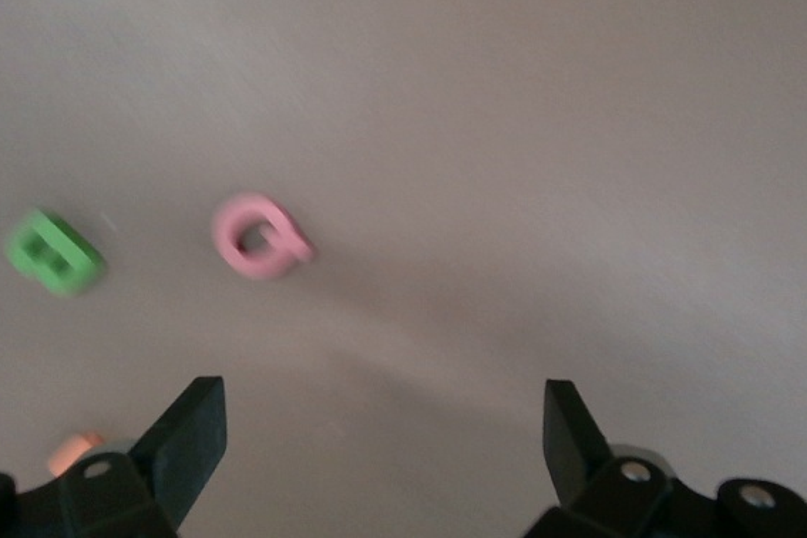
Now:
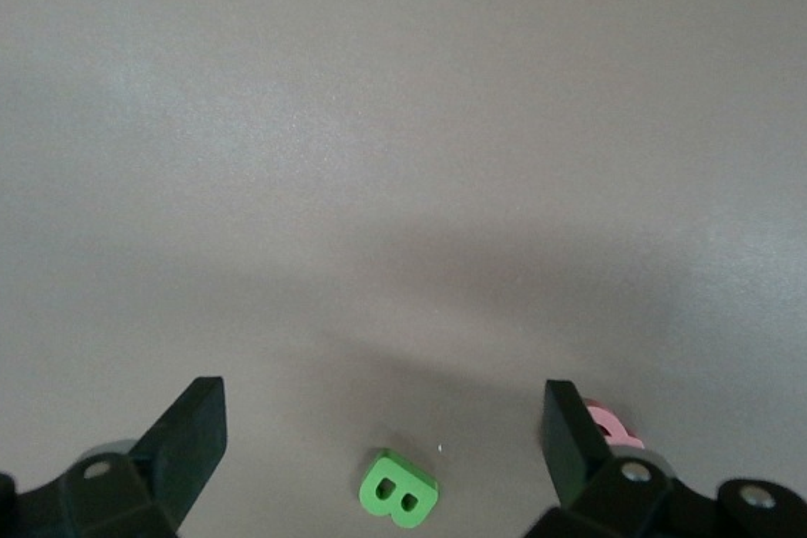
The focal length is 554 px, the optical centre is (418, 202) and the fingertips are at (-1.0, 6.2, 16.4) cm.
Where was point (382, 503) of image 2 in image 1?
[30, 262]
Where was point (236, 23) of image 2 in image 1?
out of view
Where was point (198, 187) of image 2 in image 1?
out of view
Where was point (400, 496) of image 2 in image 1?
[52, 257]
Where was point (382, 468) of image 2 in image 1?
[34, 224]
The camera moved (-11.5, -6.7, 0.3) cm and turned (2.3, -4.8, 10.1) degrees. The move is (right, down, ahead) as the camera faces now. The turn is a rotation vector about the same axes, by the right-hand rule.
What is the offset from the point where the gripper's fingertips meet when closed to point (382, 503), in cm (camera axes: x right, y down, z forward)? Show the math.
Same point in image 1: (30, 262)
Lens distortion: small
Without the rotation = (30, 262) rotated by (-2.3, 4.8, -10.1) degrees = (110, 341)
Parallax in x = 110 - 382 = -272 px
Pixels from centre = 110 - 418 = -308 px
Depth = (focal length · move right - pixels from centre · move ahead) / parallax = (554 · (-11.5) - (-308) · 0.3) / (-272) = (-6371 - (-92.4)) / (-272) = -6278.6 / (-272) = 23.1 cm
Right of the camera = (x - centre x) · depth / focal length = (382 - 418) · 23.1 / 554 = -1.5 cm
Down from the camera = (y - centre y) · depth / focal length = (503 - 202) · 23.1 / 554 = 12.6 cm
Offset = (right, down, depth) - fingertips = (-1.5, 12.6, 23.1) - (-1.0, 6.2, 16.4) = (-0.5, 6.4, 6.7) cm
Between the fingers? no
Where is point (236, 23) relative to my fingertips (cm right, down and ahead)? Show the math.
Same point in image 1: out of view, so can't triangulate
Estimated depth ≈ 24.6 cm
Right of the camera = (x - centre x) · depth / focal length = (236 - 418) · 24.6 / 554 = -8.1 cm
Down from the camera = (y - centre y) · depth / focal length = (23 - 202) · 24.6 / 554 = -7.9 cm
Offset = (right, down, depth) - fingertips = (-8.1, -7.9, 24.6) - (-1.0, 6.2, 16.4) = (-7.1, -14.1, 8.2) cm
Between the fingers? no
